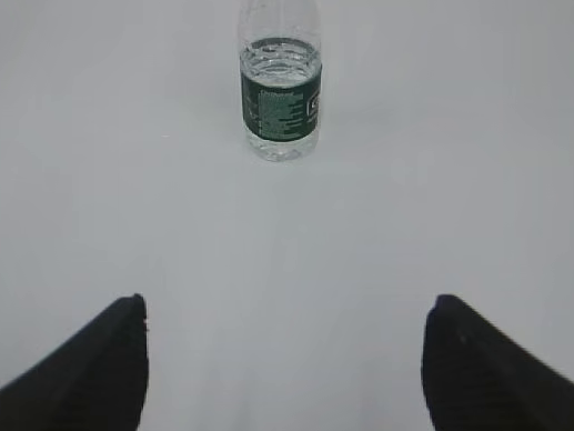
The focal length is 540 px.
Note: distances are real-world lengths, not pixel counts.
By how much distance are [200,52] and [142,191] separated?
17.5 cm

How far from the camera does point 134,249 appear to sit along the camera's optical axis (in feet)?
1.299

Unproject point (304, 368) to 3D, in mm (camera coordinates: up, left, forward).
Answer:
(-96, -11, 345)

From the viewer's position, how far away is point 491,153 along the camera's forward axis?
453 mm

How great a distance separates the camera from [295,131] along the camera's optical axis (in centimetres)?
41.5

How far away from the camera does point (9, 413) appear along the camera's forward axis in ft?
0.245

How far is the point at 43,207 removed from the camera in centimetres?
41.8

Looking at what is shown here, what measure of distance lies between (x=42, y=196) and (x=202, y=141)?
0.432ft

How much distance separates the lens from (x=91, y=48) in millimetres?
530

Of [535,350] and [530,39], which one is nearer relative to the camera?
[535,350]

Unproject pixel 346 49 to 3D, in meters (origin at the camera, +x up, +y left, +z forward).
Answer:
(0.164, -0.059, 0.533)

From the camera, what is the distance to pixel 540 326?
1.189 feet

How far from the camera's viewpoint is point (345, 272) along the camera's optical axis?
385 mm

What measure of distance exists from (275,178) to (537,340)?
0.219m

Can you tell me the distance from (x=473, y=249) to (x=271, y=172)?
16.5 centimetres

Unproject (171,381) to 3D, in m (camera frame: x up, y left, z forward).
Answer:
(-0.102, 0.071, 0.340)

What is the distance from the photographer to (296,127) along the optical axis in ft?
1.354

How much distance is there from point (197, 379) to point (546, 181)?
30.7 cm

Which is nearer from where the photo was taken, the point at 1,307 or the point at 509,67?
the point at 1,307

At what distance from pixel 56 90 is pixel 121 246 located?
7.40 inches
